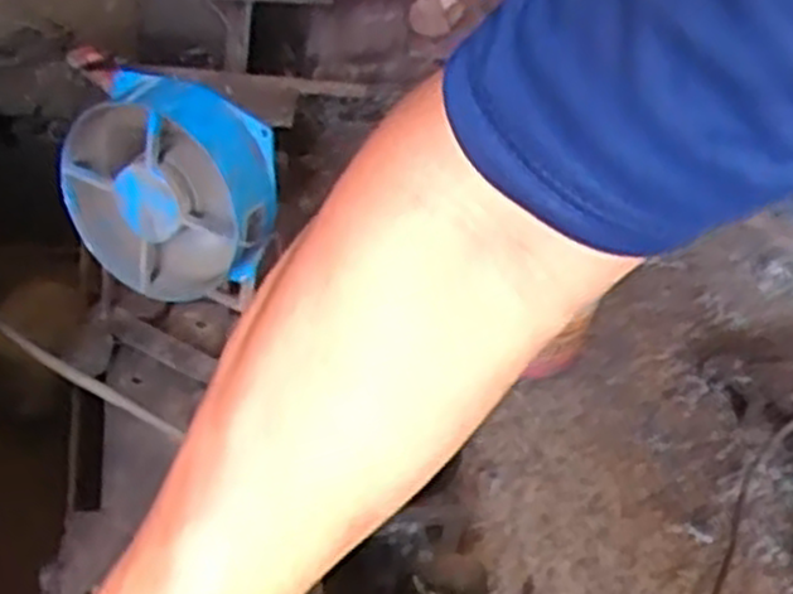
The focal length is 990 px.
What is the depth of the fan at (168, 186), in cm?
98.0
